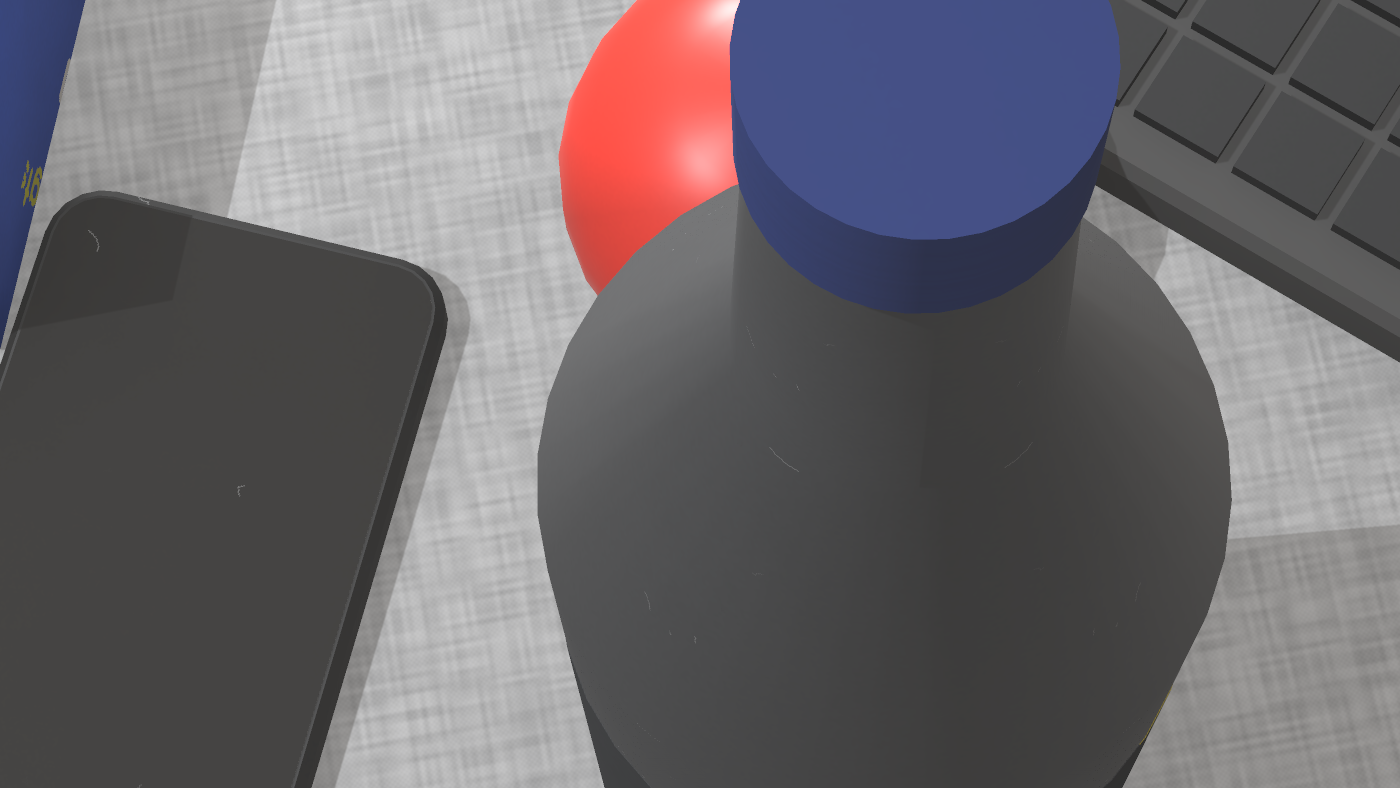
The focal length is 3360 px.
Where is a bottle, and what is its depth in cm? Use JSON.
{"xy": [887, 429], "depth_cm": 29.8}
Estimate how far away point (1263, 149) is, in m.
0.56
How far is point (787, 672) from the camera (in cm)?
33.9
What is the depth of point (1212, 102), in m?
0.56
